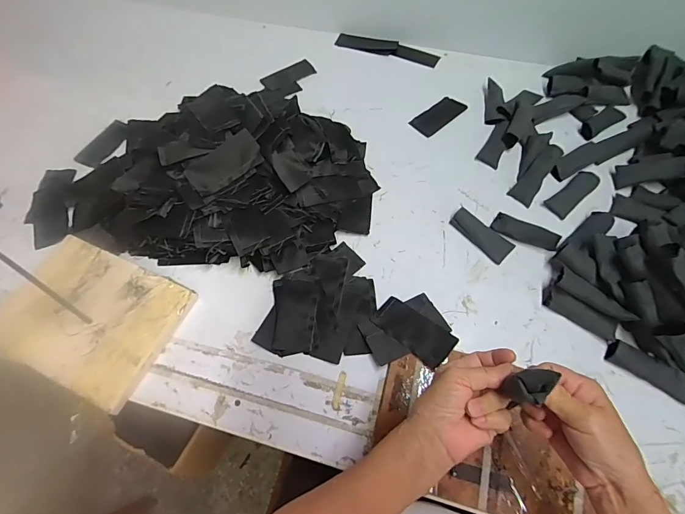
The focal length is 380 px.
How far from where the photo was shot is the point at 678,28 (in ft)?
2.28

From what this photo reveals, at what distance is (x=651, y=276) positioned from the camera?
48.4 cm

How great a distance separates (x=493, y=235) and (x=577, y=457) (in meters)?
0.36

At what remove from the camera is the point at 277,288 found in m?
0.58

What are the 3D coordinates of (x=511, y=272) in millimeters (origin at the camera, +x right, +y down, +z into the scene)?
(262, 24, 594)

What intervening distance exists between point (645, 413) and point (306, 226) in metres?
0.53

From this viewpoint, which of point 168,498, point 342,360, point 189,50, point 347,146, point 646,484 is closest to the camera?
point 646,484

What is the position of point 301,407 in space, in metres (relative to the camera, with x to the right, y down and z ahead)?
(-0.054, 0.201, 0.511)

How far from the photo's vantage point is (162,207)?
0.56 m

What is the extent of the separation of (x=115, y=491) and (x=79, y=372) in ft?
2.77

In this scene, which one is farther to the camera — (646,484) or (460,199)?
(460,199)

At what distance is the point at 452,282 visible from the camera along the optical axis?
59.2 cm

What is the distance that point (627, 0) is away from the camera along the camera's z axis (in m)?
0.75

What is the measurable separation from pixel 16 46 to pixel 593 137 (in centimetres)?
130.6

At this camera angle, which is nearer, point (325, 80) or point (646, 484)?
point (646, 484)

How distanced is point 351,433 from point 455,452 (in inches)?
8.06

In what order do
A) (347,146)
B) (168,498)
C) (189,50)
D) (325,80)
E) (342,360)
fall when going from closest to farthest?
1. (342,360)
2. (347,146)
3. (325,80)
4. (189,50)
5. (168,498)

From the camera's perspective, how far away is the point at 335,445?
48.9 cm

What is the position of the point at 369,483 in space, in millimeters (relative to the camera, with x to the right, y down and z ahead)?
(22, 188, 318)

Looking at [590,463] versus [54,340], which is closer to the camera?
[590,463]

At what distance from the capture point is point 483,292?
0.58 meters

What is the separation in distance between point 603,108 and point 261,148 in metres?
0.65

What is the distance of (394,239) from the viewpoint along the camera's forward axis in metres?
0.63
